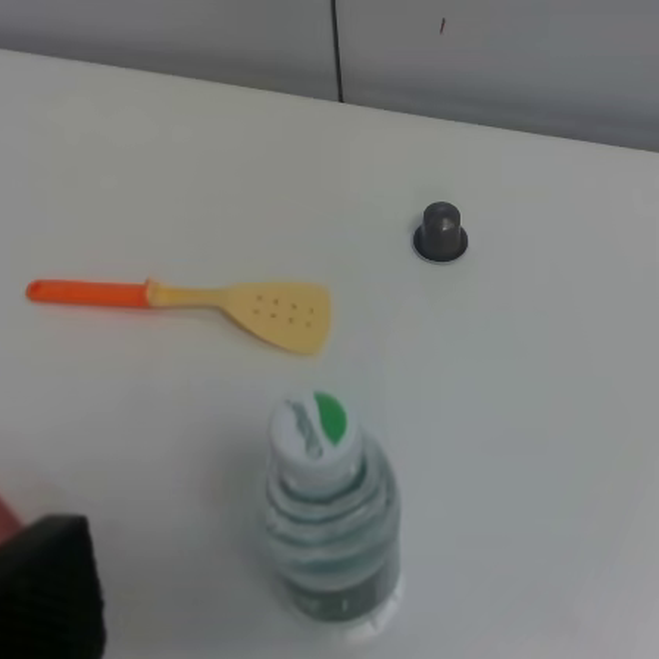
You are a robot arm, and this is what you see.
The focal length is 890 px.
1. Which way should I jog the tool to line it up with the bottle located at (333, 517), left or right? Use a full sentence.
Relative to my fingers, the bottle located at (333, 517) is on my left.
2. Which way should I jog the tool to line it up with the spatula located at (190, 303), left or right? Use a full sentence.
Relative to my fingers, the spatula located at (190, 303) is on my left.
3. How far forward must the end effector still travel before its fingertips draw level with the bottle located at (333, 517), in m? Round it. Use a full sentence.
The approach-axis offset between the TCP and the bottle located at (333, 517) is 0.19 metres.
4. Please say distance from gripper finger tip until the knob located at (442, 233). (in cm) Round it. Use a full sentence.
Measured at the fingertips, my distance to the knob located at (442, 233) is 44 centimetres.
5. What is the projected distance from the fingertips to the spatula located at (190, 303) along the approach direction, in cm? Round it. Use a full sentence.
Along the gripper's pointing direction, the spatula located at (190, 303) lies ahead of the fingertips by 40 centimetres.
